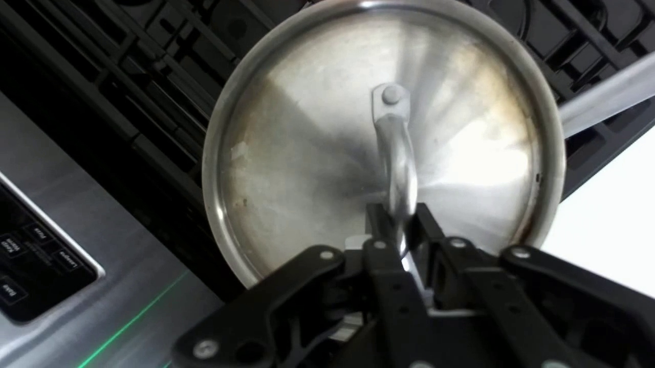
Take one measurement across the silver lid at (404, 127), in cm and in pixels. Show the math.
Physical span ~ 18.6 cm
Edges: (204, 154), (556, 107)
Apparent span = sqrt((556 - 204)**2 + (154 - 107)**2) = 355 px
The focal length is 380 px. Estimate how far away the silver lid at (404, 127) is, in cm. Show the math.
Distance = focal length * physical span / apparent span = 380 * 18.6 / 355 = 19.9 cm
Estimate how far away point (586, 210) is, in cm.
38.9
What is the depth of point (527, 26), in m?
0.380
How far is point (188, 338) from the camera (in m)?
0.086
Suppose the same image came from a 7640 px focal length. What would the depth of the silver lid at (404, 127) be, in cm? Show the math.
Distance = focal length * physical span / apparent span = 7640 * 18.6 / 355 = 400.3 cm
